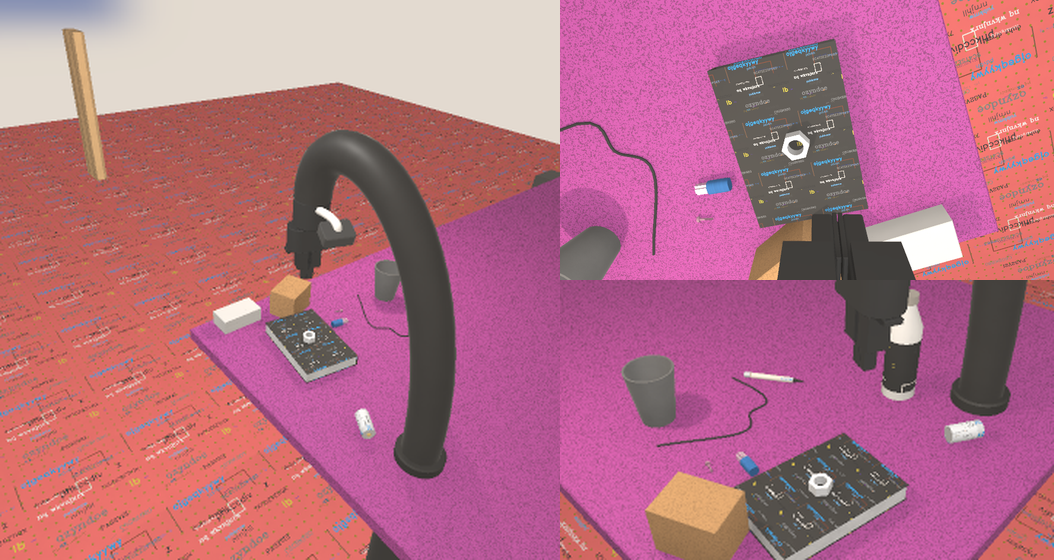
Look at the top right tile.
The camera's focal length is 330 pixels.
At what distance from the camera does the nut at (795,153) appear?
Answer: Approximately 34.5 cm.
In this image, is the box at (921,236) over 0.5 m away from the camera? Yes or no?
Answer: No.
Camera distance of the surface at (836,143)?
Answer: Approximately 34.8 cm.
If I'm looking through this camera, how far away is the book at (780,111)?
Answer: Approximately 33.7 cm.
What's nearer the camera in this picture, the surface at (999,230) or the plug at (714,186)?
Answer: The plug at (714,186).
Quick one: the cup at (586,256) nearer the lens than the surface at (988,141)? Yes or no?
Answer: Yes.
